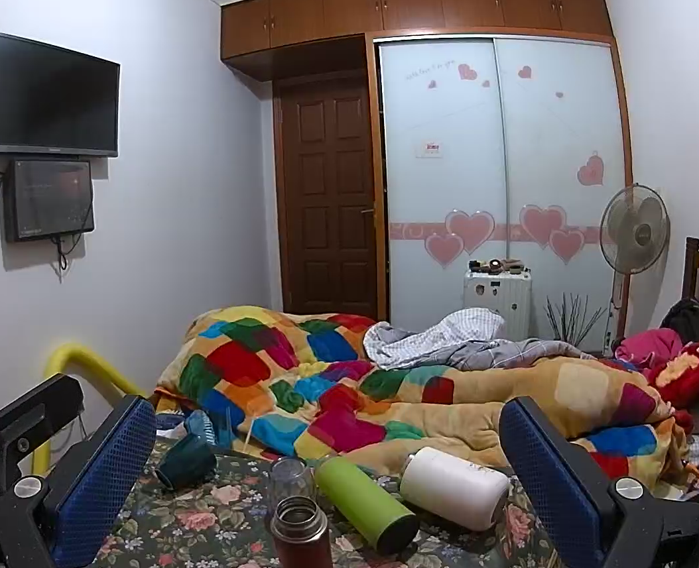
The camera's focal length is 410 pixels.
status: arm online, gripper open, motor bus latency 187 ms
Estimate the camera's range to the white cup located at column 454, row 486. A rough figure will do. Answer: Around 46 centimetres
Looking at this photo, what's the depth of the patchwork quilt located at column 370, row 385? A rough figure will do. Answer: Around 108 centimetres
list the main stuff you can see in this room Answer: There's a bed with a quilt, a table with bottles and cups, a wall-mounted screen, a fan, a wardrobe, a suitcase and a door.
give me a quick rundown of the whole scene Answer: It's a bedroom with a colourful, rumpled quilt on the bed and a flower-patterned cloth in front holding several bottles and cups. A sliding wardrobe and a brown door are at the back, with a screen on the left wall and a fan on the right. The gripper's two blue-padded jaws are open at the bottom of the view.
If I drew a straight line from the dark teal cup located at column 186, row 461 to the white cup located at column 454, row 486, how long would it be? A rough figure will do. Answer: Around 40 centimetres
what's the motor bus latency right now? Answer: The motor bus latency is 187 ms.
The dark teal cup located at column 186, row 461 farther than the maroon flask located at column 302, row 542 by? A rough figure will do. Answer: Around 21 centimetres
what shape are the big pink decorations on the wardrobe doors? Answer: They are heart-shaped.
